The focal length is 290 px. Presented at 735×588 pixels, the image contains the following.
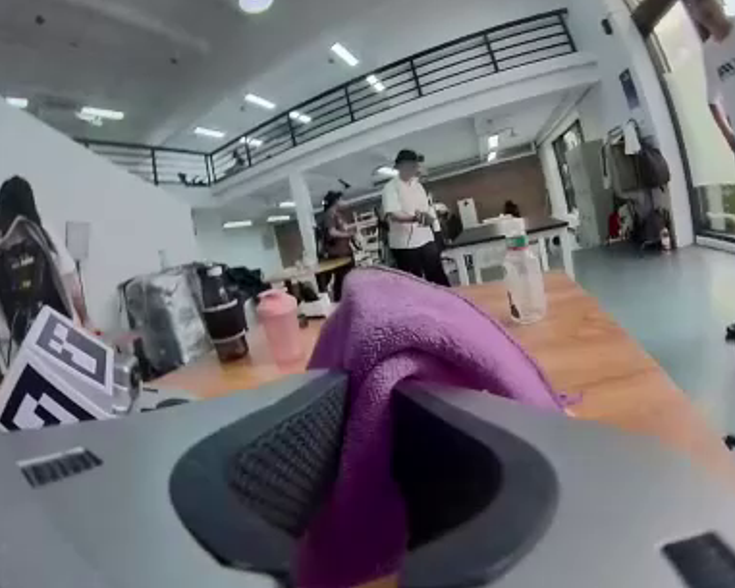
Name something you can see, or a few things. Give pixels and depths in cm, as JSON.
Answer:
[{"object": "bunched cloth", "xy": [411, 340], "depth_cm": 10.6}]

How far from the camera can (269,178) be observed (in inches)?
193.34

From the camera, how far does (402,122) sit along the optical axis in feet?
12.52

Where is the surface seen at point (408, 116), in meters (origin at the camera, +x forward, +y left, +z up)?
(3.740, -0.604, 2.600)

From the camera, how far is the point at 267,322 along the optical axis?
25.58 inches

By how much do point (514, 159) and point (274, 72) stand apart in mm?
5117

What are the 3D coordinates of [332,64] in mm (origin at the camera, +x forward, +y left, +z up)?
(3903, 618, 3812)

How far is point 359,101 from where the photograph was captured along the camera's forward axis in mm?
4005

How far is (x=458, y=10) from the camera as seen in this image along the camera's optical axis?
9.756 ft

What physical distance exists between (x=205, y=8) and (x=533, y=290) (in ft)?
19.09

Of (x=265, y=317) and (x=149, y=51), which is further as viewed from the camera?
(x=149, y=51)

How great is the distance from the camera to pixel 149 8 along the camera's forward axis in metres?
2.45

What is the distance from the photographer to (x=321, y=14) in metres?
3.33

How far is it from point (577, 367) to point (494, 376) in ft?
1.20

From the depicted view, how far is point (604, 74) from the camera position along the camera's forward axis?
237.8cm

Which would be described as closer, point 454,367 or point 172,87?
point 454,367

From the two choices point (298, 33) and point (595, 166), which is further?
point (298, 33)

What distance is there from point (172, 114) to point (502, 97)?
6.24m
